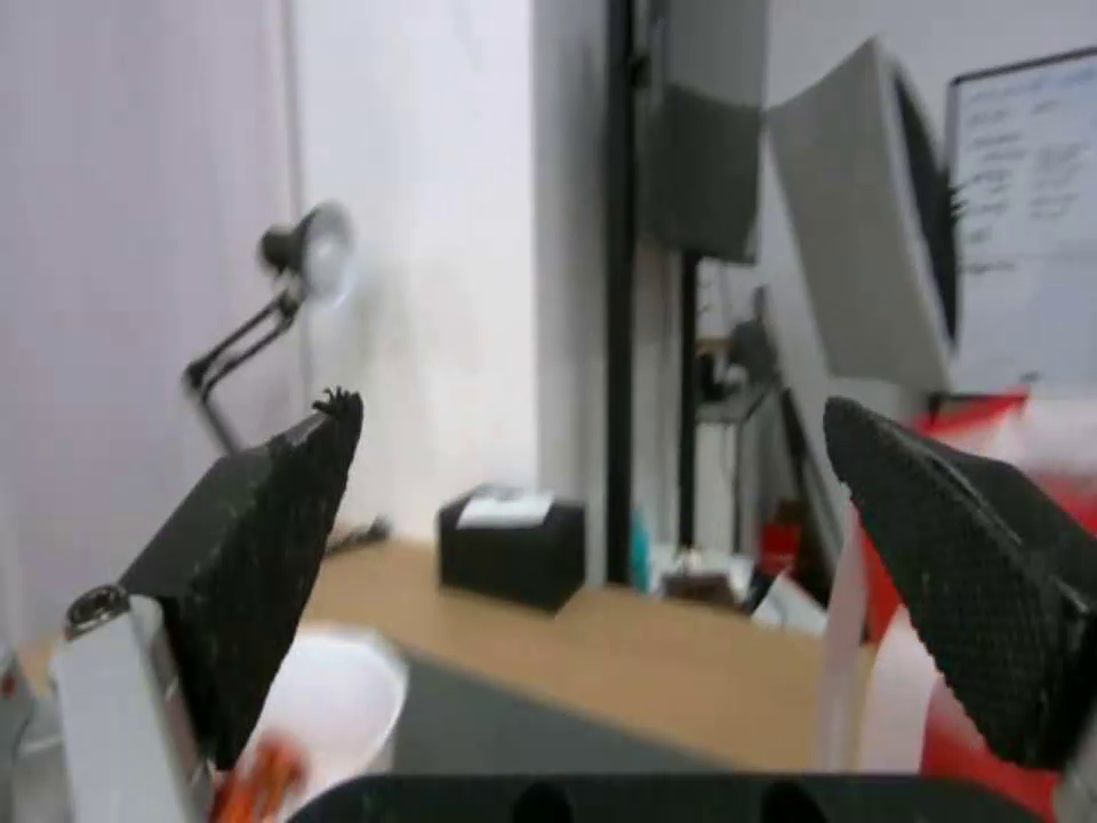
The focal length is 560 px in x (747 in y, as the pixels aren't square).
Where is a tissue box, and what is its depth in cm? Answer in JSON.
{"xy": [512, 544], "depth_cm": 78.1}
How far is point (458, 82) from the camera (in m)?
0.894
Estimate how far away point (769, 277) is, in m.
2.811
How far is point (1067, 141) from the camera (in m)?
2.169
